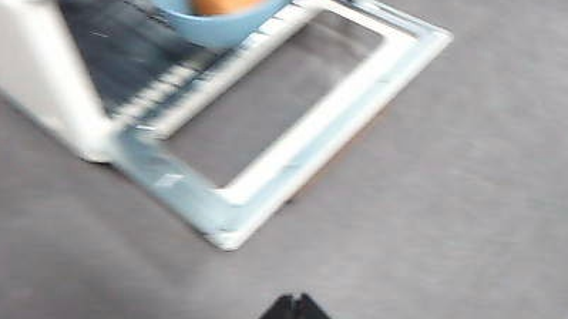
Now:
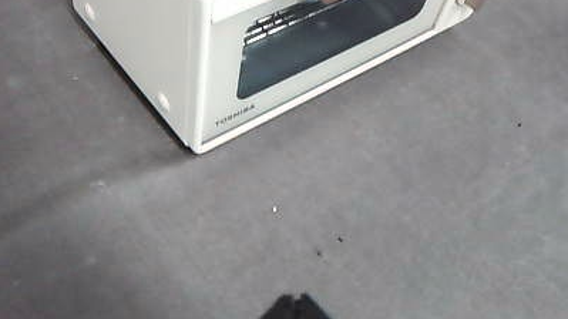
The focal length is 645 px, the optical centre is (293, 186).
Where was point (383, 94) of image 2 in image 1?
[285, 54]
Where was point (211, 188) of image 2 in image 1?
[127, 191]
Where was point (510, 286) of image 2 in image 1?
[444, 199]
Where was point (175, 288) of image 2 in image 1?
[105, 293]
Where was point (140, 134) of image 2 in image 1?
[52, 161]
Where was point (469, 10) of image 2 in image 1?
out of view
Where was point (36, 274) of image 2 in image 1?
out of view
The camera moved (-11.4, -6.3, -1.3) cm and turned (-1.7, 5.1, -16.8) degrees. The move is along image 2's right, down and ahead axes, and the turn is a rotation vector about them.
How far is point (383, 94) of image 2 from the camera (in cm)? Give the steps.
In image 1: (285, 54)
Lens distortion: small
With the camera's turn undone = (285, 54) rotated by (1.7, -5.1, 16.8) degrees = (270, 29)
Parallax in x = 270 - 383 = -113 px
Pixels from centre = 270 - 293 = -23 px
Depth = (focal length × move right - pixels from centre × move ahead) / parallax = (645 × (-11.4) - (-23) × (-1.3)) / (-113) = (-7353 - 29.9) / (-113) = -7382.9 / (-113) = 65.3 cm
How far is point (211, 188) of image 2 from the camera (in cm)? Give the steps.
In image 1: (127, 191)
Lens distortion: small
With the camera's turn undone = (127, 191) rotated by (1.7, -5.1, 16.8) degrees = (73, 114)
Parallax in x = 73 - 211 = -138 px
Pixels from centre = 73 - 293 = -220 px
Depth = (focal length × move right - pixels from centre × move ahead) / parallax = (645 × (-11.4) - (-220) × (-1.3)) / (-138) = (-7353 - 286) / (-138) = -7639 / (-138) = 55.4 cm
